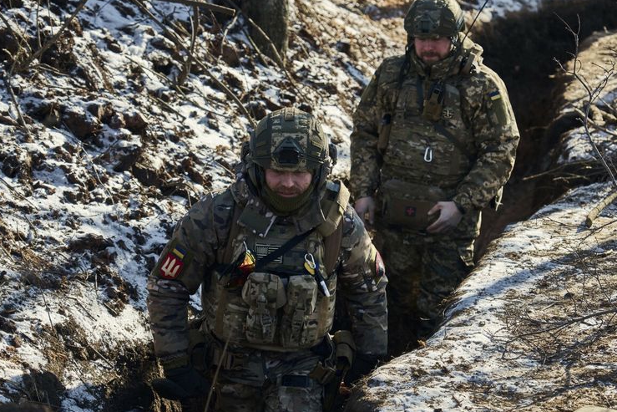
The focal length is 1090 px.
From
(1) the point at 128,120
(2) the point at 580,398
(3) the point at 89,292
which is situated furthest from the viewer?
(1) the point at 128,120

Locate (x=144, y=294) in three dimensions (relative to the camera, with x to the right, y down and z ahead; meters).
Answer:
(-0.96, 0.52, 6.44)

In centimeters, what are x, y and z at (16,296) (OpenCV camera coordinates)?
(-154, 48, 579)

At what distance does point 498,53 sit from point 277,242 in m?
7.92

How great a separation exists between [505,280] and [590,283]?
1.72 ft

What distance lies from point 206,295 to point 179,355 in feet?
1.19

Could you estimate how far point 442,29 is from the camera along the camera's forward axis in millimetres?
6829

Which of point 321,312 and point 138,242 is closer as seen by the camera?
point 321,312

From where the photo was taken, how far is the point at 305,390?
558 cm

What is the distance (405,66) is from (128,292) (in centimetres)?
237

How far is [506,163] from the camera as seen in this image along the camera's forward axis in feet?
23.0

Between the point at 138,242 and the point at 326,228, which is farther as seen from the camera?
the point at 138,242

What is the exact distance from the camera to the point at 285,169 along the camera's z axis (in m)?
5.24

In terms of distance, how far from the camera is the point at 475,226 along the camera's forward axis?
284 inches

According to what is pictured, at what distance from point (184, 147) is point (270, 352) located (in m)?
2.47

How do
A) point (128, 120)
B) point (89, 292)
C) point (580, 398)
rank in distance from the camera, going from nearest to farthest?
point (580, 398), point (89, 292), point (128, 120)

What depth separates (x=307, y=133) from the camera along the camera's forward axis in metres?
5.35

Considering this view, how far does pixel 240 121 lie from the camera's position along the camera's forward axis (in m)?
8.41

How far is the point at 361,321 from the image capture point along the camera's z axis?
19.1ft

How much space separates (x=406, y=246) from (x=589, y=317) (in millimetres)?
1979

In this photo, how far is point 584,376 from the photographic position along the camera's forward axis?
5.39m

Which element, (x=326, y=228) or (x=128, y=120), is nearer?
(x=326, y=228)

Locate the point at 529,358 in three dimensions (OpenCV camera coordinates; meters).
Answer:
(1.16, 0.80, 5.65)
